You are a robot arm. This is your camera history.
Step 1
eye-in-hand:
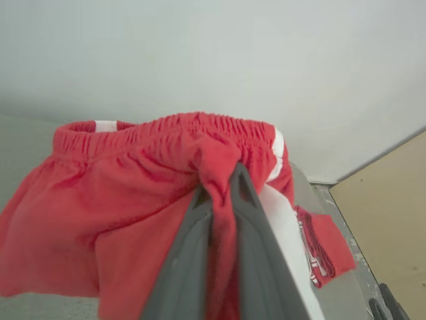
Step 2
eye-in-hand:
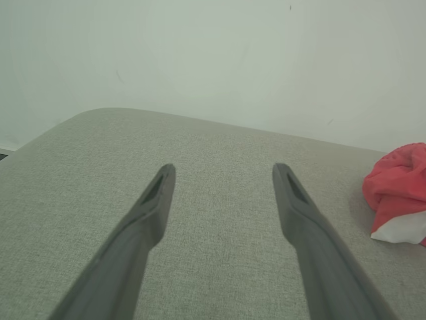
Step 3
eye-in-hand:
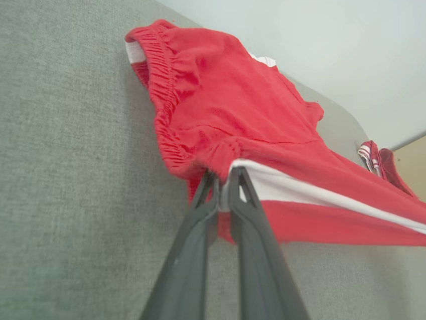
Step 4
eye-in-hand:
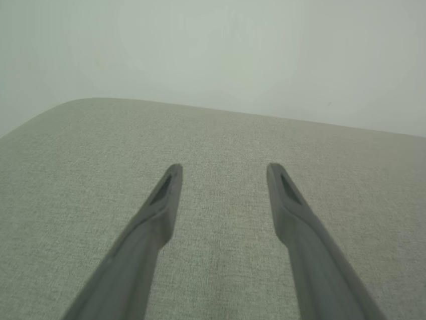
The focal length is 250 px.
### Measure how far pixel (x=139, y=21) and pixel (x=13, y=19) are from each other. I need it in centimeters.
Roughly 30.0 cm

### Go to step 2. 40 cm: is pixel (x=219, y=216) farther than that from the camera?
No

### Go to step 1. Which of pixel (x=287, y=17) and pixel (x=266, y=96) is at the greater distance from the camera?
Pixel (x=266, y=96)

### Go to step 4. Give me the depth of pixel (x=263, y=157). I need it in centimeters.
Roughly 31.3 cm

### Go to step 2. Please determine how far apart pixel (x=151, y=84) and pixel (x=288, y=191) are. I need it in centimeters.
Roughly 63.7 cm

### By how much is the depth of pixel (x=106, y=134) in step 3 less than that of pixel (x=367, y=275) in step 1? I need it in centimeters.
104.6 cm

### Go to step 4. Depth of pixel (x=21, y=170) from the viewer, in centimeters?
Roughly 27.2 cm

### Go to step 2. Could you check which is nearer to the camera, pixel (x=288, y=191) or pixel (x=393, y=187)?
Pixel (x=288, y=191)

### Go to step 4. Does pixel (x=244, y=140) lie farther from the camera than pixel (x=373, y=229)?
Yes

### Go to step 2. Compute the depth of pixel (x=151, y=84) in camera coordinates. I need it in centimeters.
Roughly 65.7 cm

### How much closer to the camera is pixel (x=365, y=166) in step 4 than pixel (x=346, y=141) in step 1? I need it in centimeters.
74.6 cm

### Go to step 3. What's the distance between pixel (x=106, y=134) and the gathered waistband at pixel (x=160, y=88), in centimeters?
Roughly 5.0 cm

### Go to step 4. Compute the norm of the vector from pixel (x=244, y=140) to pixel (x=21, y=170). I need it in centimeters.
Roughly 27.4 cm

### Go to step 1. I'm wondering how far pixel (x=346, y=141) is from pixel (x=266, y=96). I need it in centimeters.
Roughly 58.1 cm

